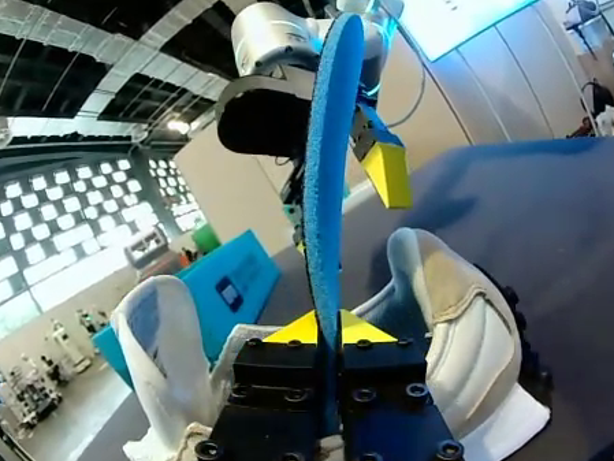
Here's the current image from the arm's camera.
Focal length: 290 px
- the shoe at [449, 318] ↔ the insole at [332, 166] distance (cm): 6
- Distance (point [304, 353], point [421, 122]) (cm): 215
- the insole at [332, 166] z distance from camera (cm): 8
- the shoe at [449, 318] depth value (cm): 9
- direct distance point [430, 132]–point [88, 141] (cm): 900
